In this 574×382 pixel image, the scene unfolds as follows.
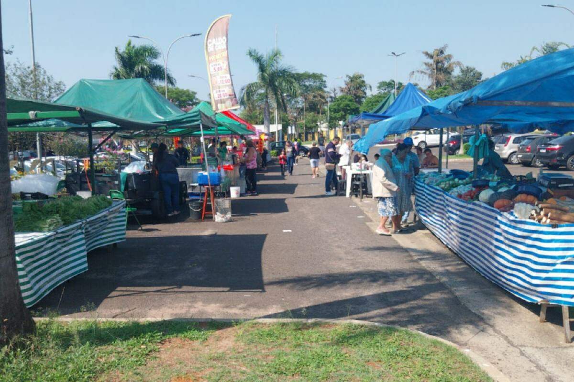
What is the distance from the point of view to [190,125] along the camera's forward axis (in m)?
13.3

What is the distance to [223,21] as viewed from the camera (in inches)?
508

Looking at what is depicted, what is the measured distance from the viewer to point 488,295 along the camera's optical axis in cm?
641

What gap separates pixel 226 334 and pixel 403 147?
6.80 m

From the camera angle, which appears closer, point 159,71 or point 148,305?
point 148,305

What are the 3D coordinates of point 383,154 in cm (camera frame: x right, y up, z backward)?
(190, 72, -984)

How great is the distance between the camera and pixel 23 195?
10352 mm

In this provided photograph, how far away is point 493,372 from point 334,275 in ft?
10.7

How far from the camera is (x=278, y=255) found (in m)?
8.59

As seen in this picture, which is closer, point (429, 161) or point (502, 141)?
point (429, 161)

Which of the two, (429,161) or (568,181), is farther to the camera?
(429,161)

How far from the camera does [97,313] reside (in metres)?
5.73

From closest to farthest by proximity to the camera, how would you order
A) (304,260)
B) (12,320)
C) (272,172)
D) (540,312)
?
1. (12,320)
2. (540,312)
3. (304,260)
4. (272,172)

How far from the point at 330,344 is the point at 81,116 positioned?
5235 mm

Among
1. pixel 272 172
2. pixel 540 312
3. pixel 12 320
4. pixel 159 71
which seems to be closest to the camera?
pixel 12 320

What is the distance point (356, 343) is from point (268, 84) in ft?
119

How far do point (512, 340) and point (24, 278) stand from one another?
17.1ft

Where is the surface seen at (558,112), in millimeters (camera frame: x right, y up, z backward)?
(5099, 1469, -9422)

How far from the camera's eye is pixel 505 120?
13.0 metres

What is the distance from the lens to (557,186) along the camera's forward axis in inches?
320

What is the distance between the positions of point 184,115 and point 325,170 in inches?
659

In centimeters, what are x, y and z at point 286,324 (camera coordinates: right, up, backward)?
(0, -139, -521)

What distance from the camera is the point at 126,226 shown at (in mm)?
11539
